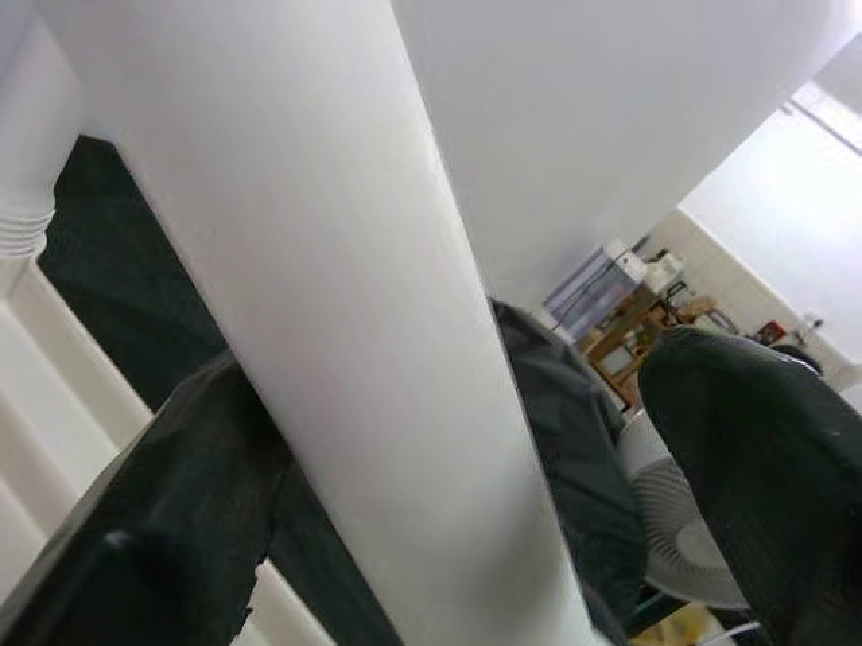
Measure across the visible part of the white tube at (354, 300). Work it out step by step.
Real size ≈ 3.3 cm
Edges: (243, 364), (464, 238)
Apparent size = √((464 − 243)² + (364 − 238)²) = 254 px
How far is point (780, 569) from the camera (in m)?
0.064
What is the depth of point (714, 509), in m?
0.076
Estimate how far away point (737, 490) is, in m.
0.071
